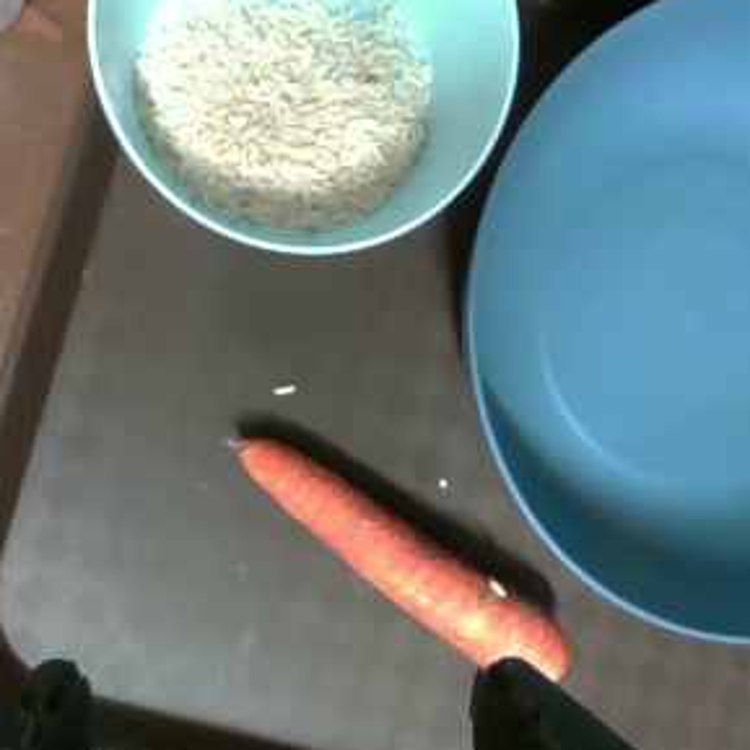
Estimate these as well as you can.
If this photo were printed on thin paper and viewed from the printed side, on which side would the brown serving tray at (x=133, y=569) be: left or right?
left
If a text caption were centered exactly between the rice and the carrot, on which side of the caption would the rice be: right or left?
left
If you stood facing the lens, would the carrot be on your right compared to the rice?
no
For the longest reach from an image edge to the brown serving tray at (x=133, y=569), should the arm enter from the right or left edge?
right
